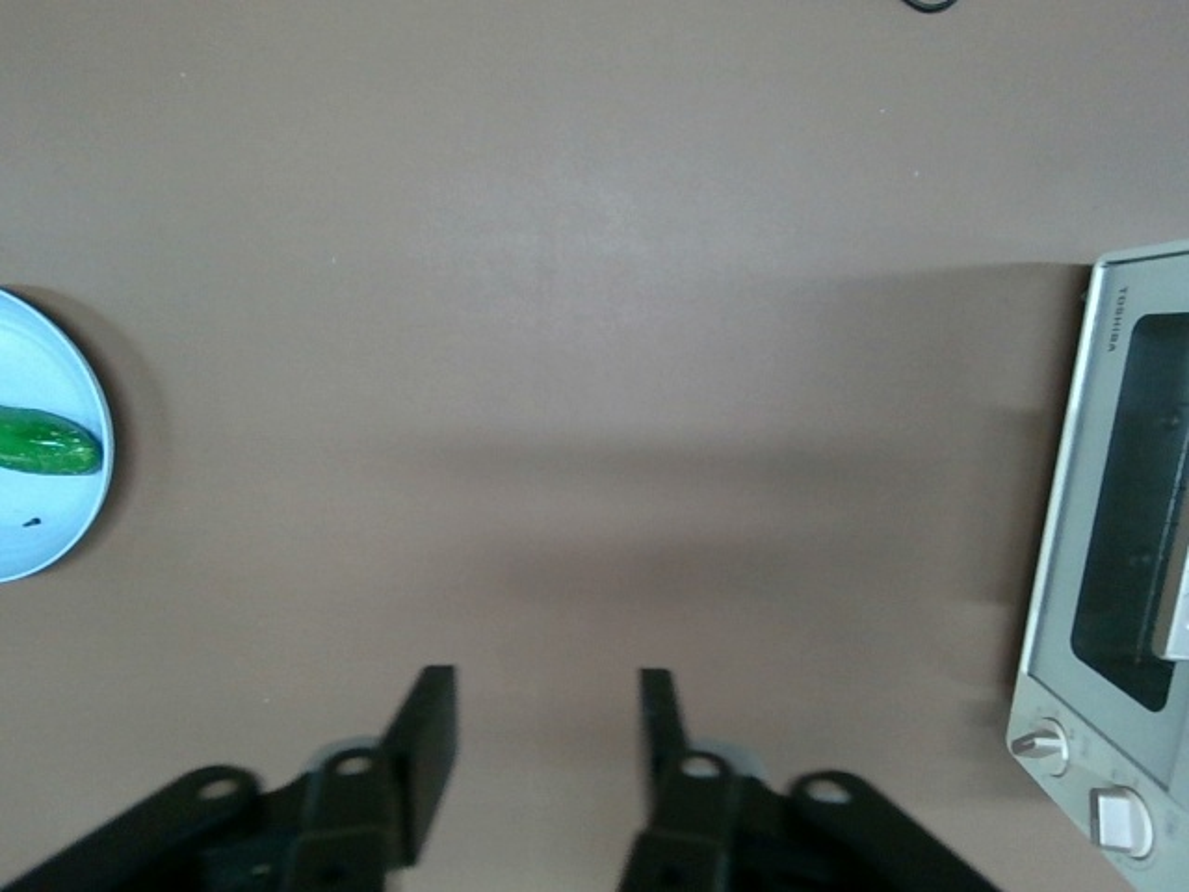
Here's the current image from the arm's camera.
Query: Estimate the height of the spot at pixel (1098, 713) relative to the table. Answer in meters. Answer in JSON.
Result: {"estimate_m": 0.109}
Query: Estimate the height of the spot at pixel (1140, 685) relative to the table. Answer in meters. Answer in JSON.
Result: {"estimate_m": 0.128}
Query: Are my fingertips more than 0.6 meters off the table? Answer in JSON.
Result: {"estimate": false}
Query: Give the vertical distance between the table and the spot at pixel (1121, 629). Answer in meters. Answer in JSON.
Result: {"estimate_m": 0.095}
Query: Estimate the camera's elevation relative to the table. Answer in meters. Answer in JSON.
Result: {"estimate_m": 0.528}
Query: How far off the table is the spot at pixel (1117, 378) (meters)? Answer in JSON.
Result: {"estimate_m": 0.065}
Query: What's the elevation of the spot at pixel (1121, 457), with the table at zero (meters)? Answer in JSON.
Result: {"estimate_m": 0.074}
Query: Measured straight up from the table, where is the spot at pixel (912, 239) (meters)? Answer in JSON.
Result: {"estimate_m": 0.000}
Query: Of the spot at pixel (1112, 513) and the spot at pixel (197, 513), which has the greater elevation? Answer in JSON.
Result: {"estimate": "spot at pixel (1112, 513)"}
